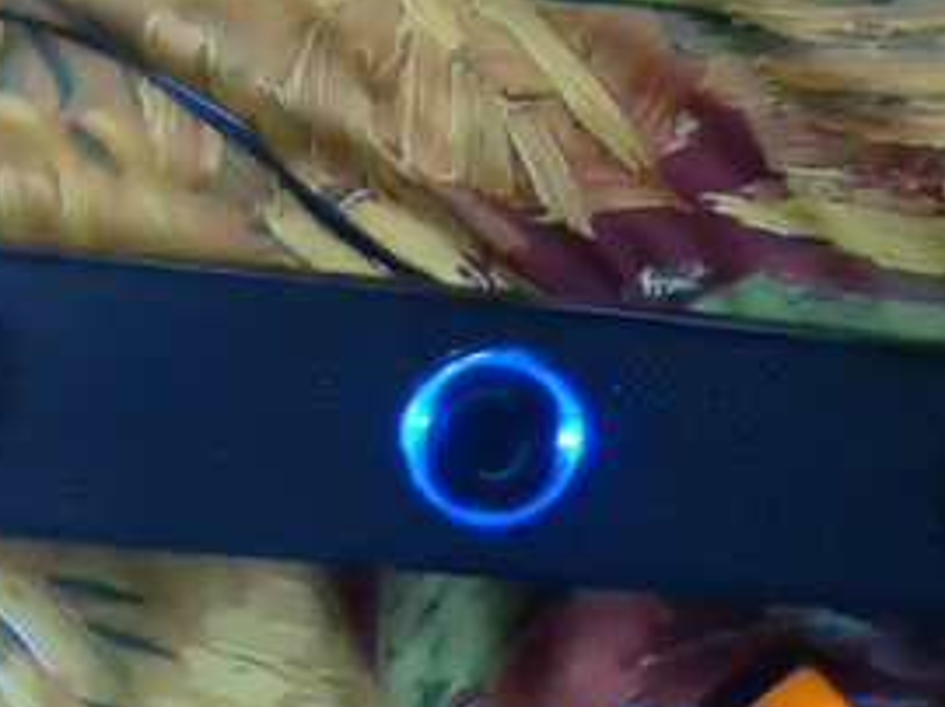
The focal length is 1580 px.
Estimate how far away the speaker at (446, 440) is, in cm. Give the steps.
True size: about 5.6 cm
Edge pixels: (434, 567), (461, 295)
Apparent size = sqrt((461 - 434)^2 + (567 - 295)^2) = 273 px
Depth = focal length * true size / apparent size = 1580 * 5.6 / 273 = 32.4 cm
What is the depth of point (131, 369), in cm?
31.9
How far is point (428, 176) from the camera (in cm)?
37.7
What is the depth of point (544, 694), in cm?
38.3
